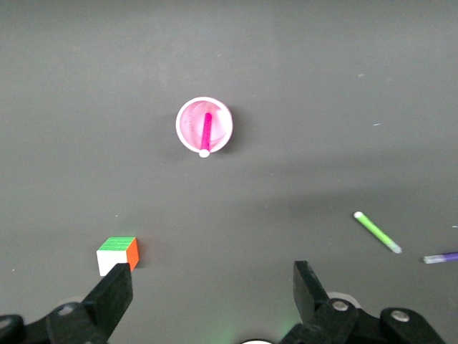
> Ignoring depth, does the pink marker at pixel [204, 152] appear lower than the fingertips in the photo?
no
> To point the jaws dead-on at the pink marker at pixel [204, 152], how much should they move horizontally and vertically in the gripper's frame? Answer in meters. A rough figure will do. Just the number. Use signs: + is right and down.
[-0.03, -0.07]
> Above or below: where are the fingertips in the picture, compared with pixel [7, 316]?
above
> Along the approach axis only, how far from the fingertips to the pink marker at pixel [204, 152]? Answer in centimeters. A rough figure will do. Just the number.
29
